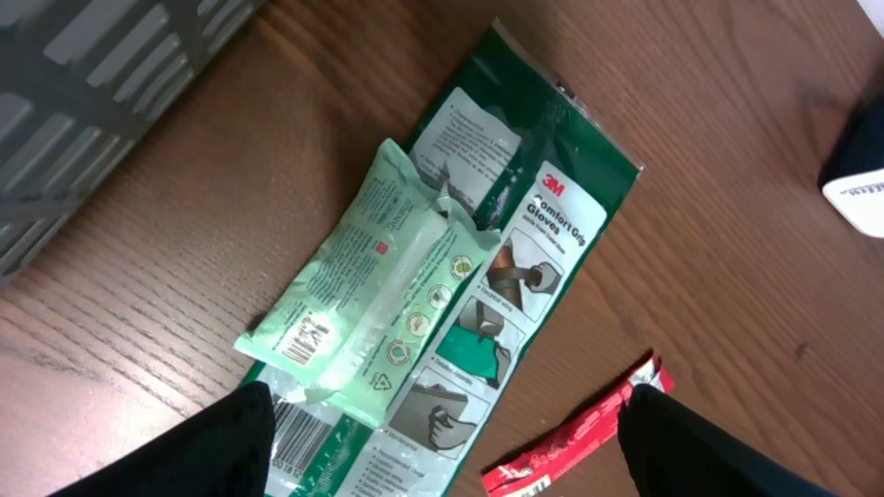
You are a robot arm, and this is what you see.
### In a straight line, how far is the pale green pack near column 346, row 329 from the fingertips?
132 mm away.

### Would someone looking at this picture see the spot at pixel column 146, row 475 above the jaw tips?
No.

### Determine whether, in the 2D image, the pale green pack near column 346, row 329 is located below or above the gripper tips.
The pale green pack near column 346, row 329 appears above the gripper tips in the 2D image.

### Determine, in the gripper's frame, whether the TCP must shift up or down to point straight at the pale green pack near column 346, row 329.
It's down.

